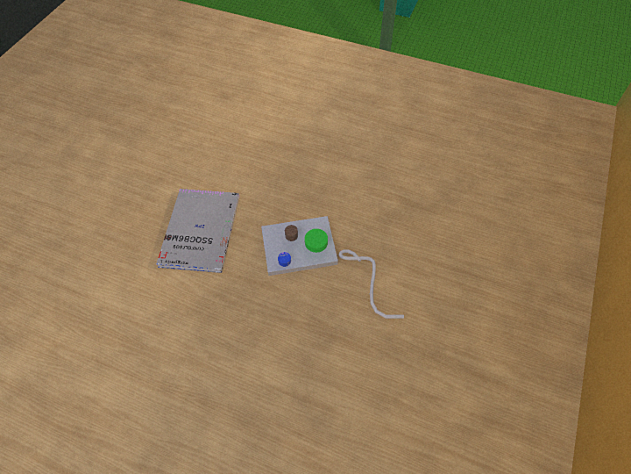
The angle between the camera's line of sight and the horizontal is 57 degrees.
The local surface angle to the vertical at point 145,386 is 90 degrees.
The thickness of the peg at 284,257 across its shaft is 1 in.
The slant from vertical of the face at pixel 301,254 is 90 degrees.
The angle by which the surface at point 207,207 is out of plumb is 90 degrees.
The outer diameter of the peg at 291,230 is 1 in.
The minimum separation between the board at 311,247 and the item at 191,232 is 2 in.
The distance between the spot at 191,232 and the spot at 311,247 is 9 in.
